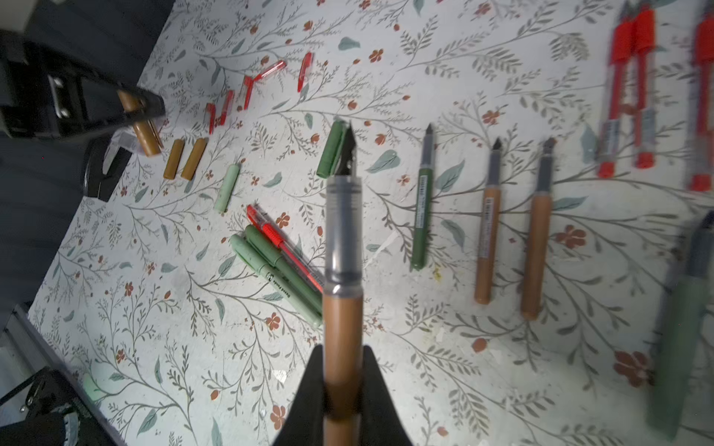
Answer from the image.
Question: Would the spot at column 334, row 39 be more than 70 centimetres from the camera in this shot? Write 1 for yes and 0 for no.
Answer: 0

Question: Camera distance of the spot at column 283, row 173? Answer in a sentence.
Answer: I'd say 28.8 centimetres.

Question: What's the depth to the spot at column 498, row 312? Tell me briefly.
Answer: Roughly 17.7 centimetres from the viewpoint.

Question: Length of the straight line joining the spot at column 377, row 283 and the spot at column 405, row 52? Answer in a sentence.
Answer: It comes to 22.5 centimetres.

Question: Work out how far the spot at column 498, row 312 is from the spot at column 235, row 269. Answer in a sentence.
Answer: I get 25.3 centimetres.

